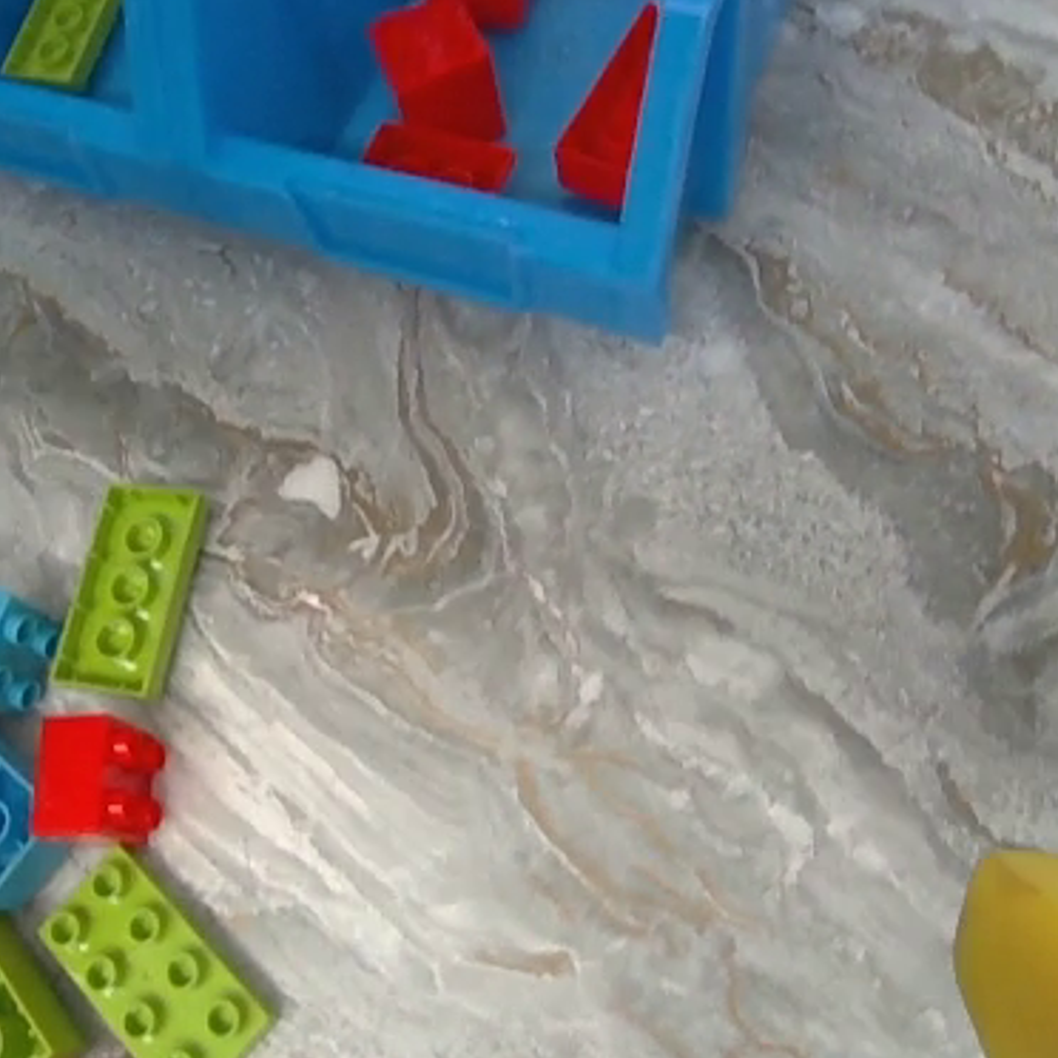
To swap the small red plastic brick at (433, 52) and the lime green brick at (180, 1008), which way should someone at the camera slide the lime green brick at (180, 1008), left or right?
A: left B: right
B
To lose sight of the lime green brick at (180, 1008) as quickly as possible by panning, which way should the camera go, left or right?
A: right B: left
A
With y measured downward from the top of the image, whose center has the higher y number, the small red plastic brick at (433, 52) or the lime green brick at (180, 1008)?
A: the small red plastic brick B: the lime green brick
B
